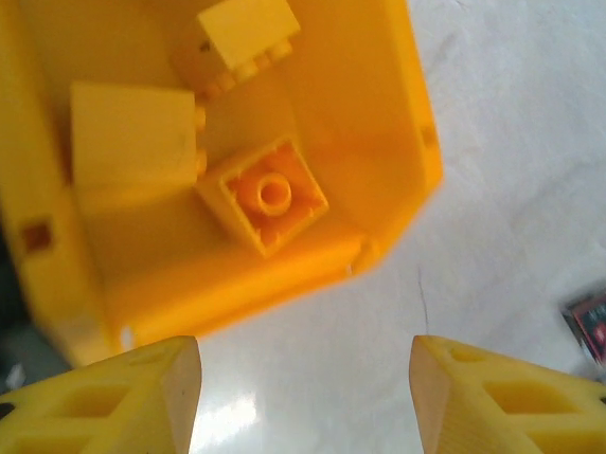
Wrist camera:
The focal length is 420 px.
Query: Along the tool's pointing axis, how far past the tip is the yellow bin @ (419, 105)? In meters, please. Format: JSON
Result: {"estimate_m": 0.066}
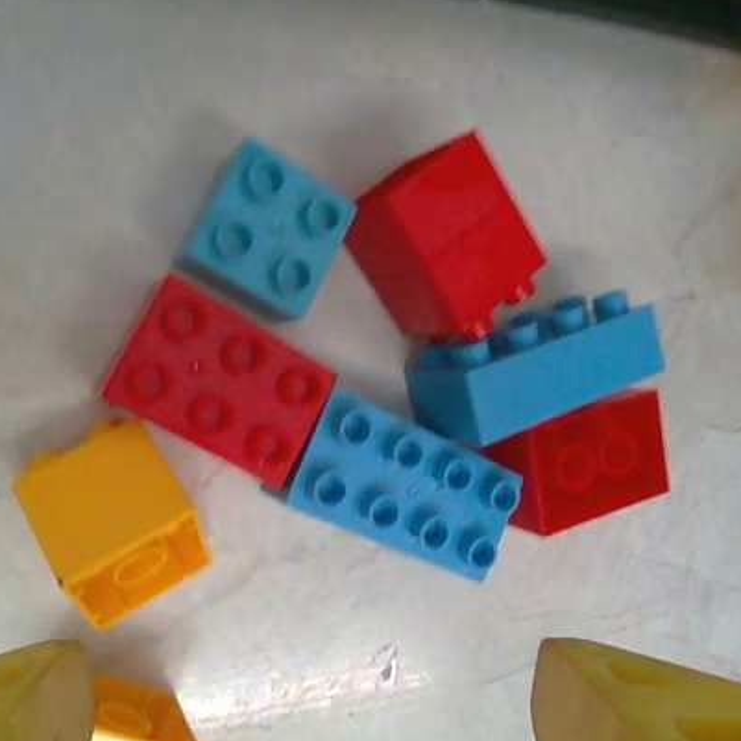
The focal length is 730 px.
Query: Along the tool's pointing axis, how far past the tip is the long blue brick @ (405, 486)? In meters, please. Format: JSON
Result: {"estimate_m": 0.090}
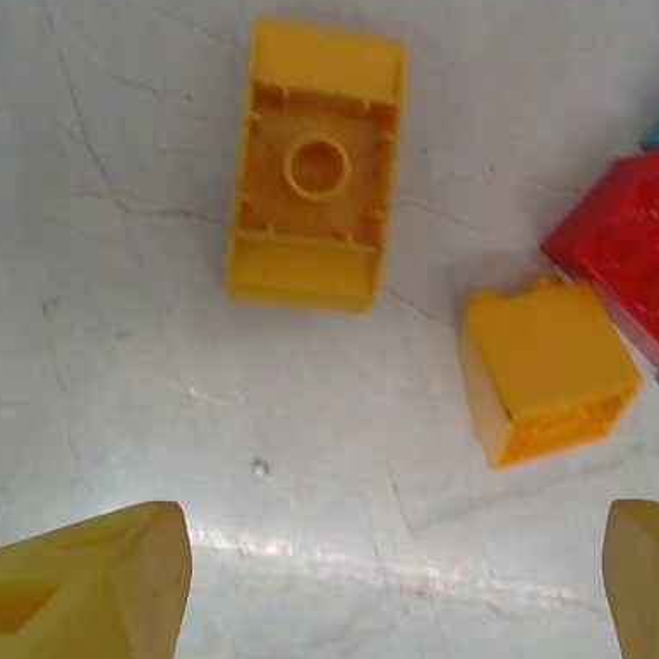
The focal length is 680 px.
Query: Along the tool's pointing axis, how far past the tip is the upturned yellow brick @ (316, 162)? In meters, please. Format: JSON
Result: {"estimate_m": 0.069}
